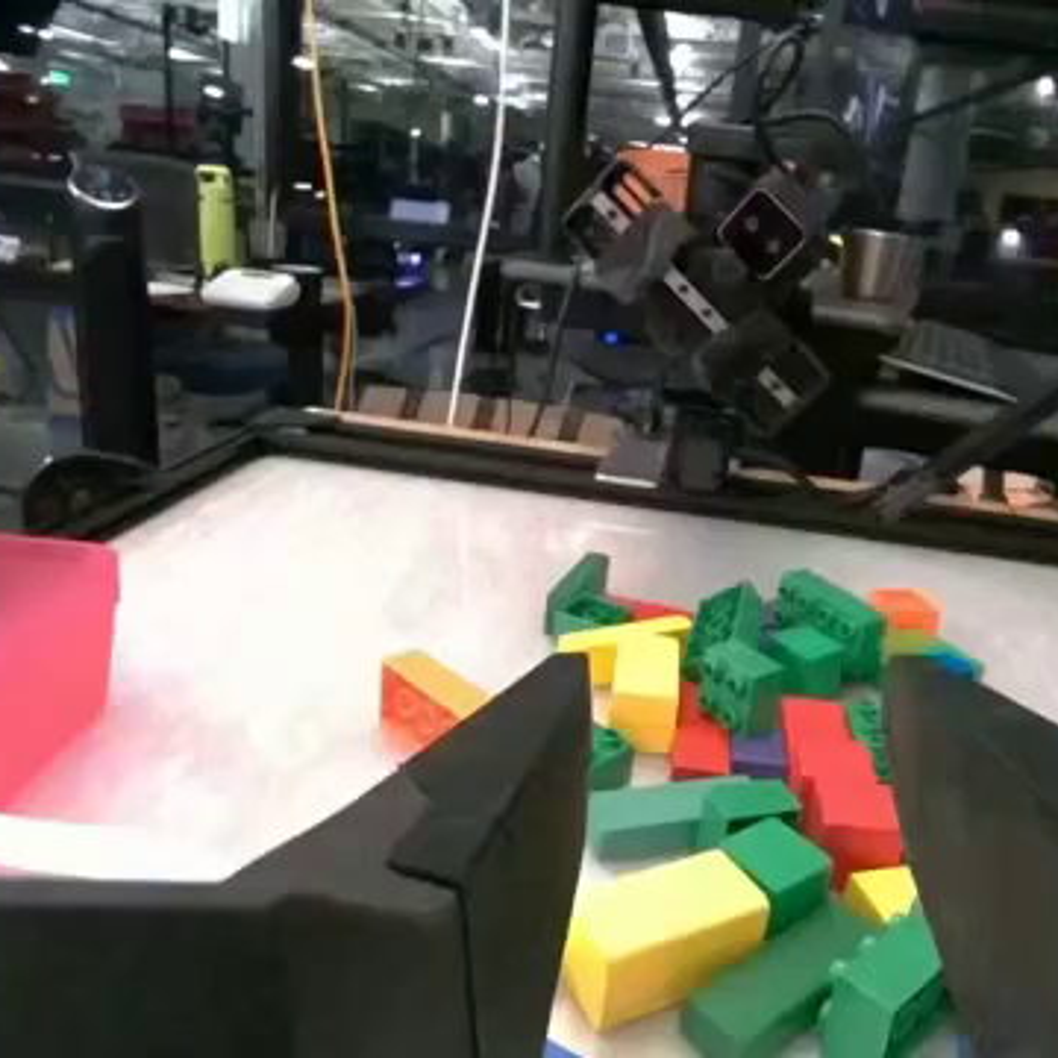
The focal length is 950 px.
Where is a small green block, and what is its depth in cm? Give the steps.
Position in the image: (745, 803)
Edge pixels: (700, 822), (790, 797)
Apparent size = √((790 - 700)² + (822 - 797)²) = 93 px
Actual size ≈ 3.5 cm
Depth = focal length × actual size / apparent size = 950 × 3.5 / 93 = 35.8 cm
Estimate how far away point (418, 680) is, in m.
0.401
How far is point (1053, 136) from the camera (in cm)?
308.2
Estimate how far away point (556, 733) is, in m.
0.084
